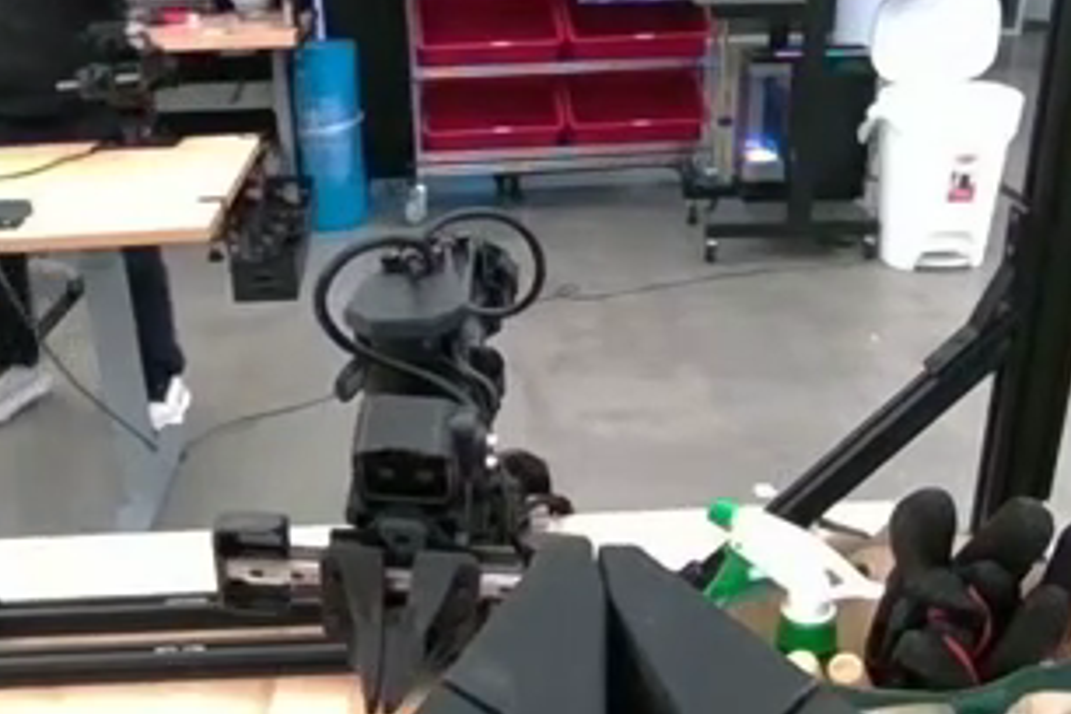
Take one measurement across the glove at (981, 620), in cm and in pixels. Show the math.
True span ≈ 8.2 cm
Endpoints: (968, 689), (1003, 510)
Span in the image = √((1003 - 968)² + (689 - 510)²) = 182 px
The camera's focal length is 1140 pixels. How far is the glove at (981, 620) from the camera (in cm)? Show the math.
Distance from the camera = focal length × true span / span in the image = 1140 × 8.2 / 182 = 51.4 cm
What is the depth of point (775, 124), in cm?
418.3
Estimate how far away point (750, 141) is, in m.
4.264
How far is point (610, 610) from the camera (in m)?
0.089
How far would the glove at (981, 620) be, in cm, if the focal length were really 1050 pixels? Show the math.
Distance from the camera = focal length × true span / span in the image = 1050 × 8.2 / 182 = 47.3 cm
